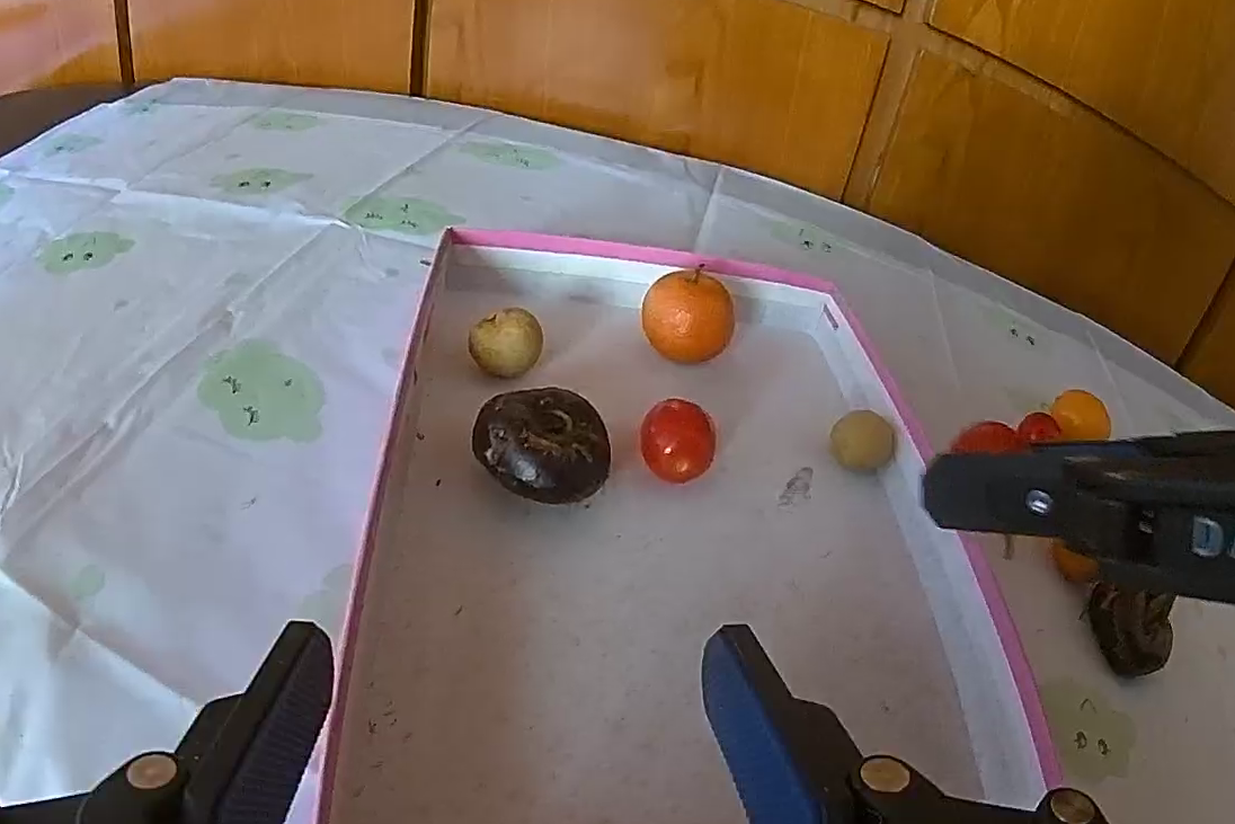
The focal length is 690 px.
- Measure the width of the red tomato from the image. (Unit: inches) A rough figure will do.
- roughly 1 in
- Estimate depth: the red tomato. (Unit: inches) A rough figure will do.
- It's about 9 in away.
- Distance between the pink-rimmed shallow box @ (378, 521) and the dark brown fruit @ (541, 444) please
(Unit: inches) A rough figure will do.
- My estimate is 2 in.
